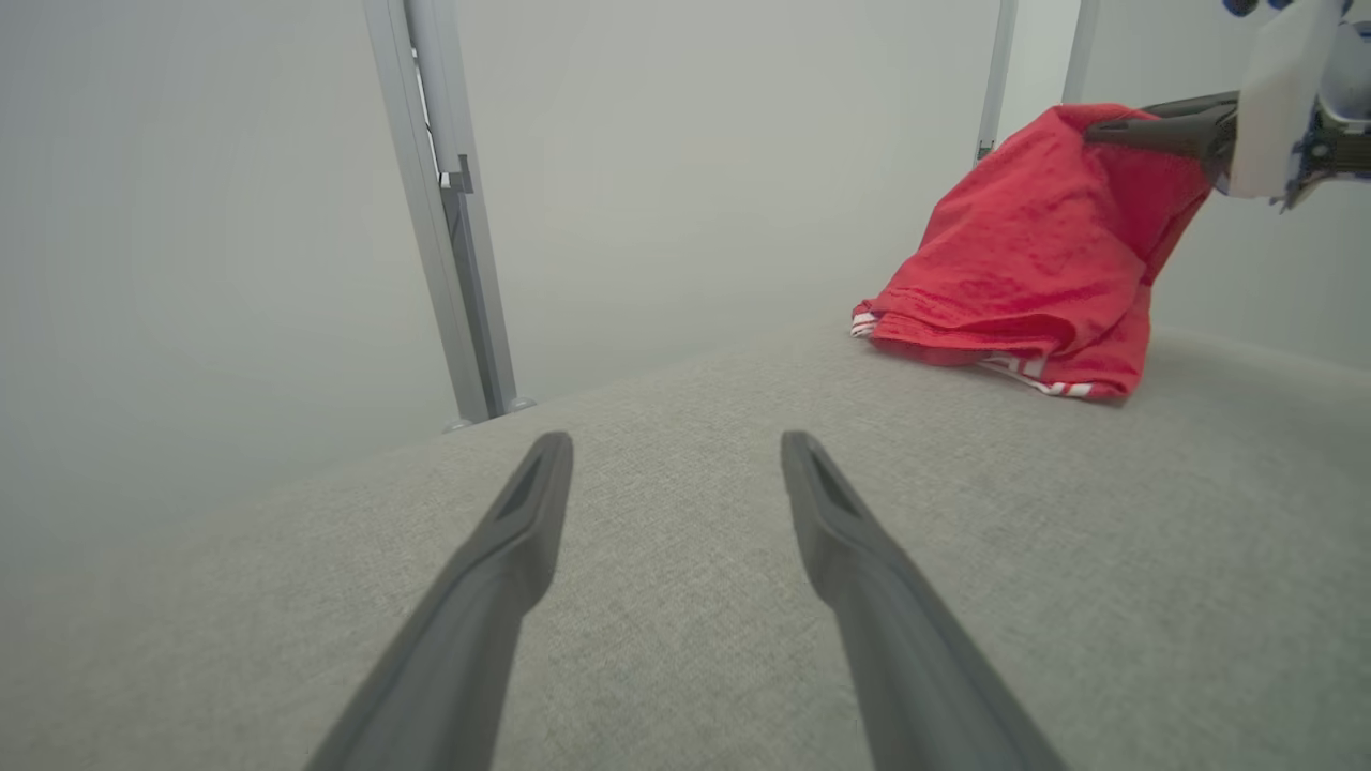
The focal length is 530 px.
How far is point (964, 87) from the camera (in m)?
0.820
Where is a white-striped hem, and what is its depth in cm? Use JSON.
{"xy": [1028, 377], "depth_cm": 29.8}
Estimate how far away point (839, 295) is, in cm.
83.3
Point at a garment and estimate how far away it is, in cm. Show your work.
Position in the image: (1019, 258)
Edges: (990, 363), (1086, 104)
Span in the image = √((1086 − 990)² + (363 − 104)²) = 276 px
Physical span ≈ 15.8 cm
Distance = focal length × physical span / span in the image = 530 × 15.8 / 276 = 30.3 cm
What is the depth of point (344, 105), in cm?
41.2
